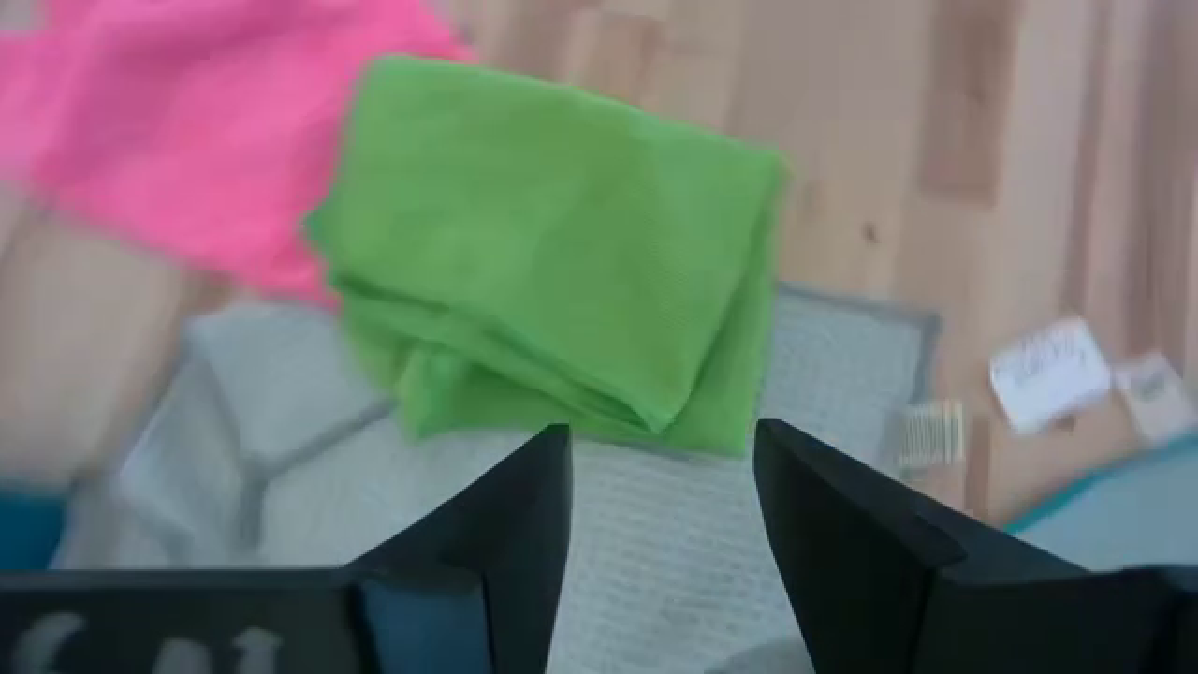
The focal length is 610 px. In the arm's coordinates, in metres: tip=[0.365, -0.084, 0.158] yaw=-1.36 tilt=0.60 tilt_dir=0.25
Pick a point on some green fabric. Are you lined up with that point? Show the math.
Green fabric: pixel (543, 223)
Going straight down, the gripper lands at: (640, 478)
Error right in the picture ~ -0.042 m
Error up in the picture ~ 0.109 m
Picture right, in the arm's axes = (cos(yaw), sin(yaw)) = (cos(-1.36), sin(-1.36)) = (0.209, -0.978)
Picture up, in the arm's axes = (-sin(yaw), cos(yaw)) = (0.978, 0.209)
Move = error right * picture right + error up * picture up = -0.042 * (0.209, -0.978) + 0.109 * (0.978, 0.209) = (0.098, 0.064) m
Target = tip + move = (0.365, -0.084) + (0.098, 0.064) = (0.463, -0.020) m
Length of the move = sqrt(0.098**2 + 0.064**2) = 0.117 m
Lined up (within 0.02 m)? 0.117 >= 0.02, so no
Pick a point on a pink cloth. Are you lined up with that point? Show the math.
Pink cloth: pixel (176, 96)
Going straight down, the gripper lands at: (640, 478)
Error right in the picture ~ -0.236 m
Error up in the picture ~ 0.192 m
Picture right, in the arm's axes = (cos(yaw), sin(yaw)) = (cos(-1.36), sin(-1.36)) = (0.209, -0.978)
Picture up, in the arm's axes = (-sin(yaw), cos(yaw)) = (0.978, 0.209)
Move = error right * picture right + error up * picture up = -0.236 * (0.209, -0.978) + 0.192 * (0.978, 0.209) = (0.138, 0.271) m
Target = tip + move = (0.365, -0.084) + (0.138, 0.271) = (0.503, 0.187) m
Length of the move = sqrt(0.138**2 + 0.271**2) = 0.304 m
Lined up (within 0.02 m)? 0.304 >= 0.02, so no
